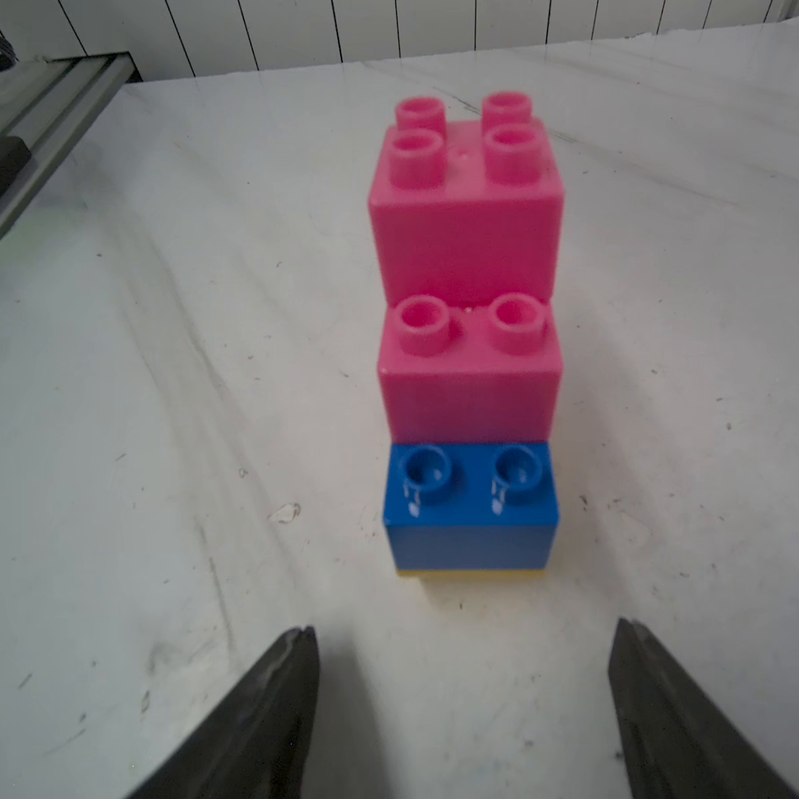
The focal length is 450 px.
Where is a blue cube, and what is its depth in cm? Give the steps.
Location: (469, 511)
Opposite edges: (384, 509), (557, 505)
Size in the image = √((557 − 384)² + (509 − 505)²) = 173 px
Real size ≈ 3.2 cm
Depth = focal length × real size / size in the image = 450 × 3.2 / 173 = 8.3 cm
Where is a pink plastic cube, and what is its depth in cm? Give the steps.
Location: (469, 364)
Opposite edges: (378, 370), (562, 366)
Size in the image = √((562 − 378)² + (370 − 366)²) = 184 px
Real size ≈ 3.1 cm
Depth = focal length × real size / size in the image = 450 × 3.1 / 184 = 7.6 cm
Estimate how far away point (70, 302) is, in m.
0.180
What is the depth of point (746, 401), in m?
0.145
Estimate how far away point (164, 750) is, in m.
0.089
